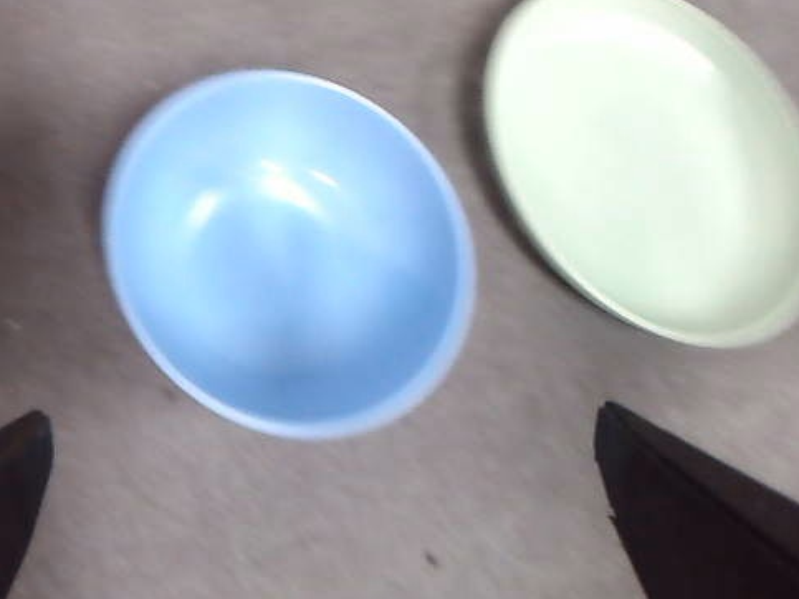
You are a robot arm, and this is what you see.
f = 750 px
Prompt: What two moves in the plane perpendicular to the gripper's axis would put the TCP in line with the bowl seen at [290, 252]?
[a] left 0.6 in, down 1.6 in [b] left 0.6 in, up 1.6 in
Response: a

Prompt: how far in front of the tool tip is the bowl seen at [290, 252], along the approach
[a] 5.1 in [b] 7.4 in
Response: b

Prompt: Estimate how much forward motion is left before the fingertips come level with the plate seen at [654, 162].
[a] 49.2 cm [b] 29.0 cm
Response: b

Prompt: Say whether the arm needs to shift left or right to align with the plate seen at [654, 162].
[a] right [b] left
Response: a

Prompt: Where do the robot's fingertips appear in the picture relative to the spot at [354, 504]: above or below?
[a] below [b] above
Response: b

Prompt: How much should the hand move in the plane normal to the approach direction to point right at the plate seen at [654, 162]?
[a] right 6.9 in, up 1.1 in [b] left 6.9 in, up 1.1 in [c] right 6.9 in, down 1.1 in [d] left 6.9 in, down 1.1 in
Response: c

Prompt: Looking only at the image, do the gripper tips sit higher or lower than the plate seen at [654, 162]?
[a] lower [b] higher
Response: a

